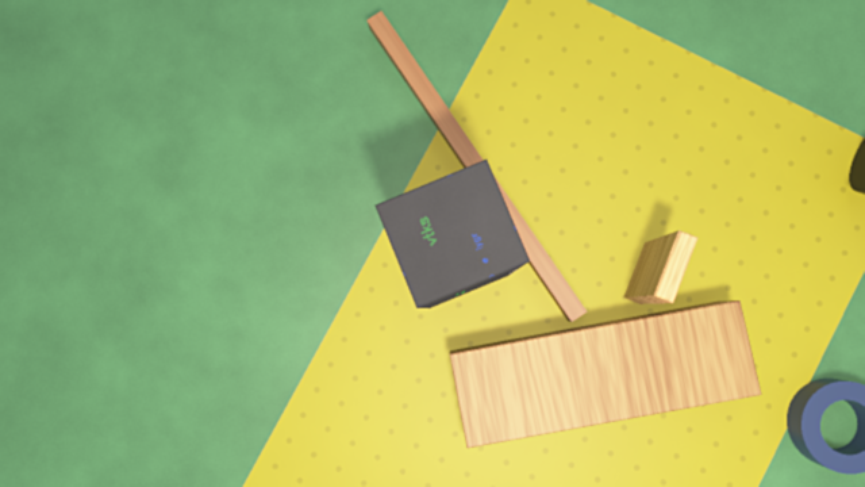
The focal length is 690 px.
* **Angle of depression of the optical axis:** 84 degrees
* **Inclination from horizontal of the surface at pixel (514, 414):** 0 degrees
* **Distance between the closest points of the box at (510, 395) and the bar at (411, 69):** 5 millimeters
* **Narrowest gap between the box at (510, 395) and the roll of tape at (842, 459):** 33 millimeters
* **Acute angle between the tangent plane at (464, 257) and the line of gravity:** 90 degrees
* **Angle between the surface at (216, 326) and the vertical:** 90 degrees
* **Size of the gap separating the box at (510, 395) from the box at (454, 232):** 29 millimeters
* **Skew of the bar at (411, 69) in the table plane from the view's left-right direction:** 57 degrees
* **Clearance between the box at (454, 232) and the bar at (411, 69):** 6 millimeters
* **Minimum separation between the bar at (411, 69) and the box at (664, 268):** 27 millimeters
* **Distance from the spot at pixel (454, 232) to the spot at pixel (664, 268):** 133 millimeters
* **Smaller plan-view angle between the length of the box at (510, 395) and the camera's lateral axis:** 10 degrees
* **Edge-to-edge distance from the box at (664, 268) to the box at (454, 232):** 74 millimeters
